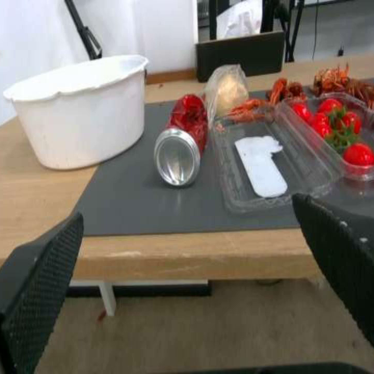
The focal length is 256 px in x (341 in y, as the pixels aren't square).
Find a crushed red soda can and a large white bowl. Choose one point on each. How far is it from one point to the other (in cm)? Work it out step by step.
Crushed red soda can: pixel (181, 146), depth ≈ 29.0 cm
Large white bowl: pixel (80, 111), depth ≈ 34.6 cm
Offset across the image ≈ 14.1 cm
Depth offset = 34.6 − 29.0 = 5.6 cm
Total distance = √(offset across the image² + depth offset²) = √(14.1² + 5.6²) = 15.2 cm
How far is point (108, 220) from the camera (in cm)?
28.3
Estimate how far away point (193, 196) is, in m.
0.295
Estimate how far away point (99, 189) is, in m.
0.338
